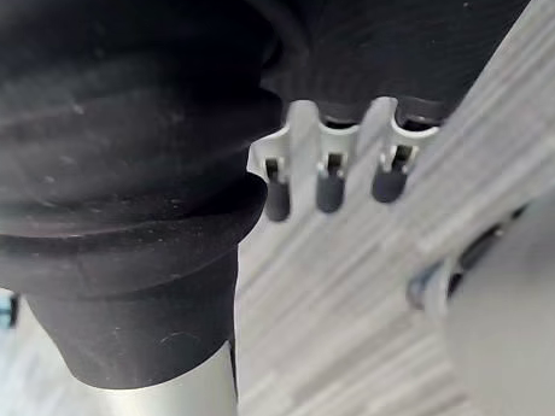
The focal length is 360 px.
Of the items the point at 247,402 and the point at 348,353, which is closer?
the point at 348,353

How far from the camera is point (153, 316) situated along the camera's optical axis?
0.061m

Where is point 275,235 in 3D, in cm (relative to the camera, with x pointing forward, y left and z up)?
(74.6, 0.4, -5.7)

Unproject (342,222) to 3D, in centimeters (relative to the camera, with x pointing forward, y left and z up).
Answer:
(64.3, -11.4, -2.6)

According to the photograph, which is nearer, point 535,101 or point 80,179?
point 80,179

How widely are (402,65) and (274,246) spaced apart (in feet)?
2.207

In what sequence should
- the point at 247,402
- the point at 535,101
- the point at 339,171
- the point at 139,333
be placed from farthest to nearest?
1. the point at 247,402
2. the point at 535,101
3. the point at 339,171
4. the point at 139,333

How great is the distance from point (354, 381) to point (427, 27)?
678 millimetres

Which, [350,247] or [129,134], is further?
[350,247]

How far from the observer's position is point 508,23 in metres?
0.086

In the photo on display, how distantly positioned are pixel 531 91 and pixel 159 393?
54.9 centimetres

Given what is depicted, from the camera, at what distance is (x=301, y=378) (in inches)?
28.42

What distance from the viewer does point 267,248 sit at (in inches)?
30.05

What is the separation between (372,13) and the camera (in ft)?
0.230

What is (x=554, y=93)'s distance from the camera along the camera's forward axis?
1.450 feet

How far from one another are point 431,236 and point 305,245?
0.786 feet

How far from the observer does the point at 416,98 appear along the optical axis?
0.337 feet

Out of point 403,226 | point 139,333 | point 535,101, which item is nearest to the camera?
point 139,333

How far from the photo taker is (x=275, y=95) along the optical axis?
65 millimetres

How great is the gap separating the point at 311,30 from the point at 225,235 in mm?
39

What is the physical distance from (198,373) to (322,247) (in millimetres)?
612

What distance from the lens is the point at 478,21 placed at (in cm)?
7.6

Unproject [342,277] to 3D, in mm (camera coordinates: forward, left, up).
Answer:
(649, -117, -127)
